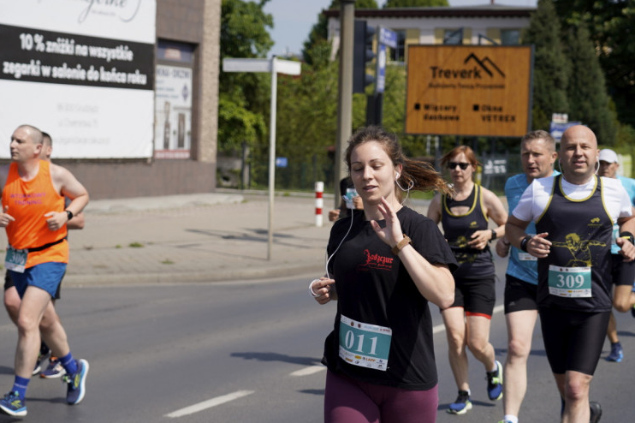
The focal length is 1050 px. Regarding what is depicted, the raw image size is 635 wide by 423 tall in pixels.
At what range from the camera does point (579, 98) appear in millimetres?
47509

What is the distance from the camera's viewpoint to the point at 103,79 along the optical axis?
25649 mm

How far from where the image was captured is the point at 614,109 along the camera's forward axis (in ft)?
165

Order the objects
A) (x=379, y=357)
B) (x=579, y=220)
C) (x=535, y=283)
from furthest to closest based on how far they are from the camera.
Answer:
1. (x=535, y=283)
2. (x=579, y=220)
3. (x=379, y=357)

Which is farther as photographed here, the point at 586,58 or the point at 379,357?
the point at 586,58

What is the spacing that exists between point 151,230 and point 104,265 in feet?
17.4

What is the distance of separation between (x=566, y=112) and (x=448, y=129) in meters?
20.5

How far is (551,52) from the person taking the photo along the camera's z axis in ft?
152

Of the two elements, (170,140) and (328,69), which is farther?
(328,69)

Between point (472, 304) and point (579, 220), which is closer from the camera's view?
point (579, 220)

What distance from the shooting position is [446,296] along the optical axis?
3945 millimetres

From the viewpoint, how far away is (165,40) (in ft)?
92.1

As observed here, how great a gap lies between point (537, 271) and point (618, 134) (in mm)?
46470

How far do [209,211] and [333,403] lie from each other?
21.5 meters

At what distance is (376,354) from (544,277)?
6.29 ft

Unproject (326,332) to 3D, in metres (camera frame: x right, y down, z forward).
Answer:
(0.09, 1.22, 10.61)

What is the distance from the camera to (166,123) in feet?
92.4

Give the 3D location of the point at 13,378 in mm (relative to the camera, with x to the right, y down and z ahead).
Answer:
(-2309, 1270, 7977)

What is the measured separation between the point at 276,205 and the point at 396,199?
25.2m

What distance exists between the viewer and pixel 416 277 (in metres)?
3.84

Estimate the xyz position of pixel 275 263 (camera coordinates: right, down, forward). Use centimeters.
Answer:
(-64, 78, 1587)

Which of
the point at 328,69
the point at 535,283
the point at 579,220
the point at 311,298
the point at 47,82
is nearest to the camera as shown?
the point at 579,220

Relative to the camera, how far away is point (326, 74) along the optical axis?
4196cm
